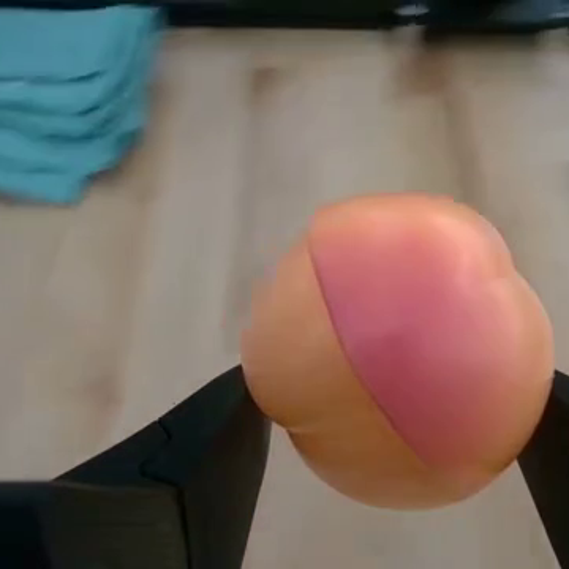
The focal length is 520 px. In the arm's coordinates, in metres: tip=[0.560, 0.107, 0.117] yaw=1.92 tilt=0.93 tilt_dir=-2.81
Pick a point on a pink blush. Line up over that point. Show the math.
Pink blush: pixel (397, 348)
Spot straight below the gripper: (397, 376)
Gap right in the picture ~ -0.004 m
Gap up in the picture ~ -0.010 m (as if seen from straight overhead; perspective puts the point's pixel above the landing spot)
Picture right, in the arm's axes = (cos(yaw), sin(yaw)) = (cos(1.92), sin(1.92)) = (-0.342, 0.940)
Picture up, in the arm's axes = (-sin(yaw), cos(yaw)) = (-0.940, -0.342)
Move = gap right * picture right + gap up * picture up = -0.004 * (-0.342, 0.940) + (-0.010) * (-0.940, -0.342) = (0.011, 0.000) m
Goal = tip + move = (0.560, 0.107) + (0.011, 0.000) = (0.571, 0.107) m
Distance to move = sqrt(0.011**2 + 0.000**2) = 0.011 m
Already lined up (within 0.02 m)? 0.011 < 0.02, so yes
